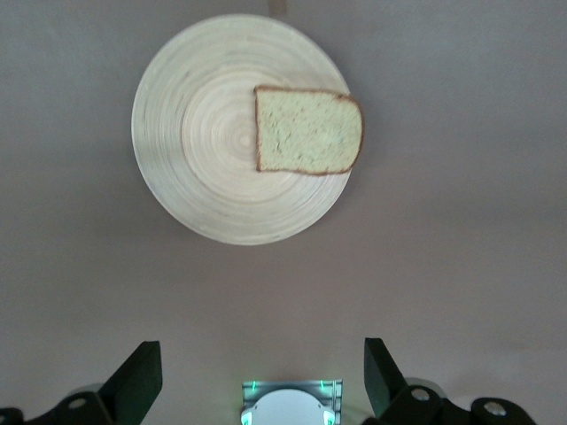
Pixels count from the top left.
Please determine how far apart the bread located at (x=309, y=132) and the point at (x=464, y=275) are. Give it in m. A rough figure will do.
0.37 m
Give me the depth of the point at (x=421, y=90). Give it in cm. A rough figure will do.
47 cm
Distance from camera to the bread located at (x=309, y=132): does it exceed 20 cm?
Yes
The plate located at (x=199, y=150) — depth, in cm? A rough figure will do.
49 cm
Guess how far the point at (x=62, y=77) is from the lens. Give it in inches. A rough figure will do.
18 in
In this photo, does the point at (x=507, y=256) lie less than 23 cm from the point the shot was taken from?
No
